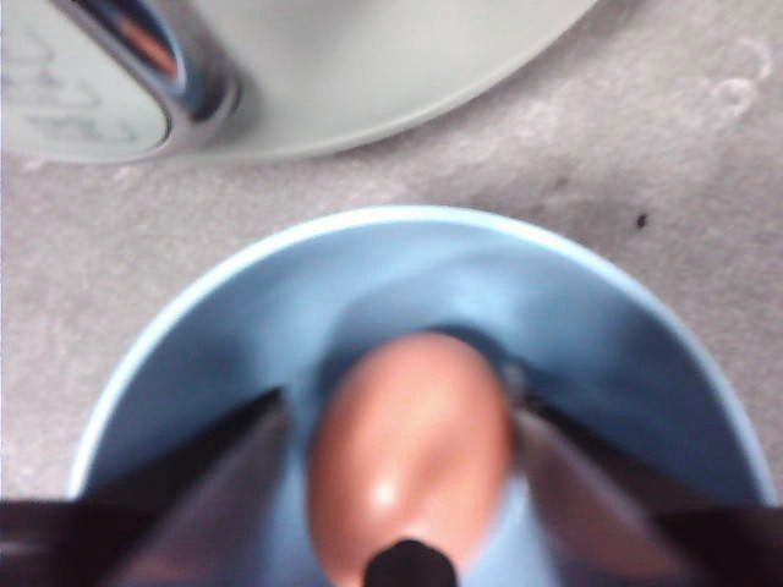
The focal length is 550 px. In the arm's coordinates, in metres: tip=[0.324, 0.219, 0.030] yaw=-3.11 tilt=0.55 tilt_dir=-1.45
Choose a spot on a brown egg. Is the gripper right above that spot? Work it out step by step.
Brown egg: pixel (411, 454)
Going straight down, the gripper lands at: (400, 398)
Error right in the picture ~ 0.004 m
Error up in the picture ~ -0.011 m
Picture right, in the arm's axes = (cos(yaw), sin(yaw)) = (cos(-3.11), sin(-3.11)) = (-1.000, -0.032)
Picture up, in the arm's axes = (-sin(yaw), cos(yaw)) = (0.032, -1.000)
Move = error right * picture right + error up * picture up = 0.004 * (-1.000, -0.032) + (-0.011) * (0.032, -1.000) = (-0.004, 0.011) m
Goal = tip + move = (0.324, 0.219) + (-0.004, 0.011) = (0.320, 0.230) m
Distance to move = sqrt((-0.004)**2 + 0.011**2) = 0.012 m
Lined up (within 0.02 m)? 0.012 < 0.02, so yes
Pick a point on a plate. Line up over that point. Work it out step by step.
Plate: pixel (404, 262)
Going straight down, the gripper lands at: (400, 398)
Error right in the picture ~ 0.002 m
Error up in the picture ~ 0.029 m
Picture right, in the arm's axes = (cos(yaw), sin(yaw)) = (cos(-3.11), sin(-3.11)) = (-1.000, -0.032)
Picture up, in the arm's axes = (-sin(yaw), cos(yaw)) = (0.032, -1.000)
Move = error right * picture right + error up * picture up = 0.002 * (-1.000, -0.032) + 0.029 * (0.032, -1.000) = (-0.001, -0.029) m
Goal = tip + move = (0.324, 0.219) + (-0.001, -0.029) = (0.323, 0.190) m
Distance to move = sqrt((-0.001)**2 + (-0.029)**2) = 0.029 m
Lined up before the move (within 0.02 m)? 0.029 >= 0.02, so no
